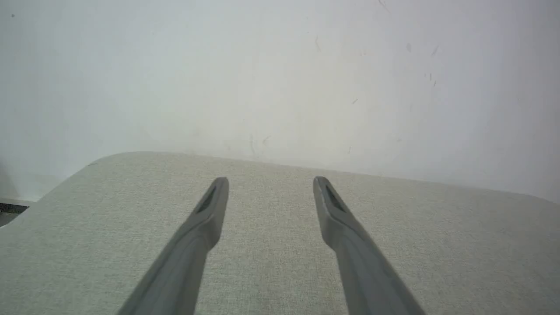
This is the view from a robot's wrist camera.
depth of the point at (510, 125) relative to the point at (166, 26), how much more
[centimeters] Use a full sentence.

The depth of the point at (510, 125) exceeds that of the point at (166, 26) by 11.6cm.

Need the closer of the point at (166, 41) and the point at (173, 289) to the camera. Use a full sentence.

Checking the point at (166, 41) against the point at (173, 289), the one with less depth is the point at (173, 289).

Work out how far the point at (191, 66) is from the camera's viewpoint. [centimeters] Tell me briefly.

The point at (191, 66) is at a depth of 49.1cm.

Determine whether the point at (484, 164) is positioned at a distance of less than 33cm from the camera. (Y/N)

N.

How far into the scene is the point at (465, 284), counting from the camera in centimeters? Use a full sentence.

Looking through the camera, the point at (465, 284) is about 22.6cm away.

